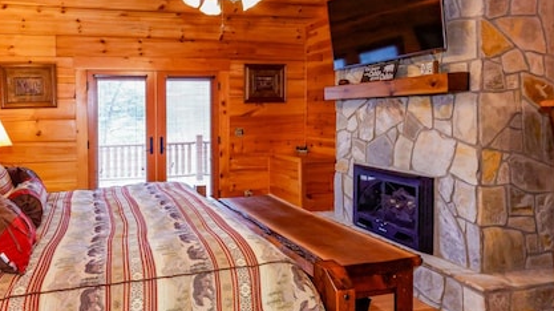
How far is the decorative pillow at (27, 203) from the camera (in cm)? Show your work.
Opposite edges: (10, 191), (41, 223)
True size: about 23.8 cm
Apparent size = sqrt((41 - 10)^2 + (223 - 191)^2) = 45 px
Focal length: about 490 px
Distance = focal length * true size / apparent size = 490 * 23.8 / 45 = 259.2 cm
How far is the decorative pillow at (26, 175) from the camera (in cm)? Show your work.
Opposite edges: (5, 168), (42, 183)
True size: about 28.7 cm
Apparent size = sqrt((42 - 5)^2 + (183 - 168)^2) = 40 px
Distance = focal length * true size / apparent size = 490 * 28.7 / 40 = 351.6 cm
